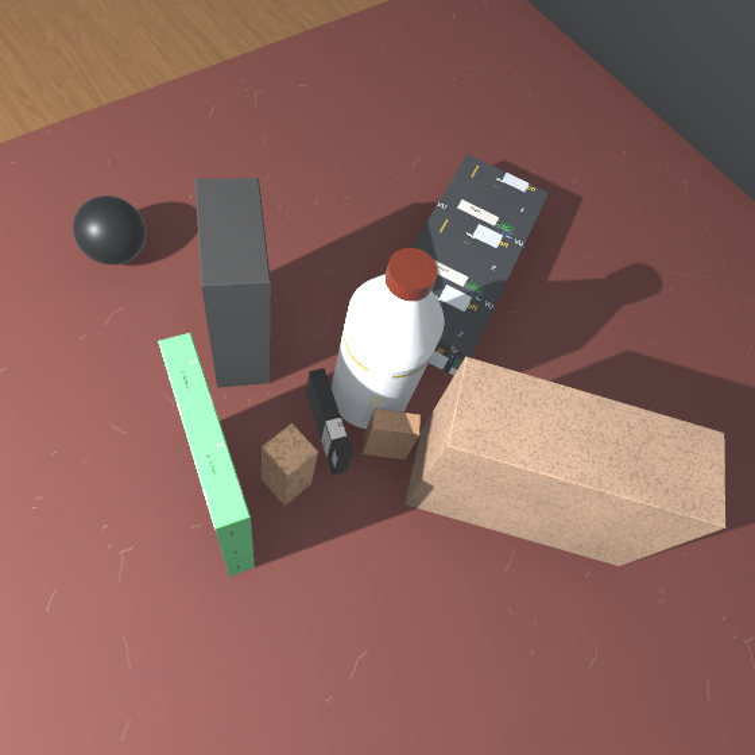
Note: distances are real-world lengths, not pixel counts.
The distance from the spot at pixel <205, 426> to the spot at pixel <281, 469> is 3.5 in.
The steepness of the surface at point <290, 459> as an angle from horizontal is 0°.
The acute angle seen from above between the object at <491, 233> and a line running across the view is 64°.
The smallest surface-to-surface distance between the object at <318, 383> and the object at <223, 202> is 1.2 in.
